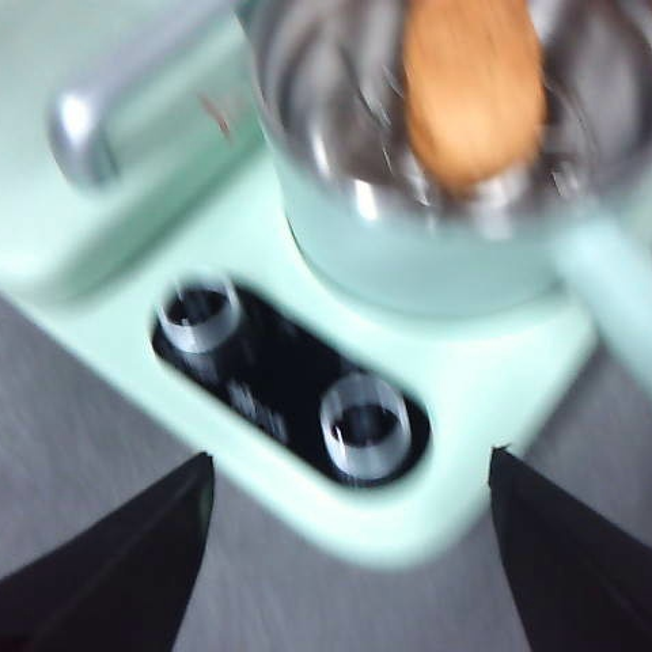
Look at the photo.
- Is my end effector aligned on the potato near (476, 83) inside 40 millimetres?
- no
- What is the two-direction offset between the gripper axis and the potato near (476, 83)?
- 43 millimetres to the right and 73 millimetres up
